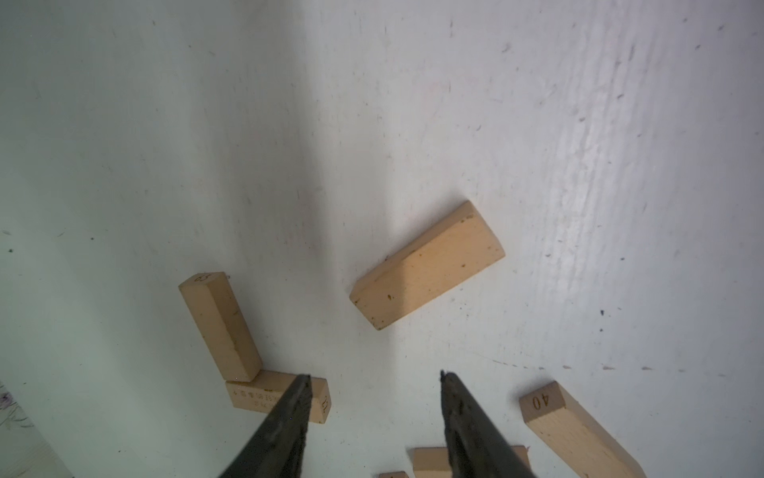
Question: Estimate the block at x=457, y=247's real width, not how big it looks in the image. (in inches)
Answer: 1.0 in

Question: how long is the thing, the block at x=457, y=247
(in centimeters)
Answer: I'd guess 7.3 cm.

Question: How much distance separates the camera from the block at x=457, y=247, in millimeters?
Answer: Estimated at 115 mm.

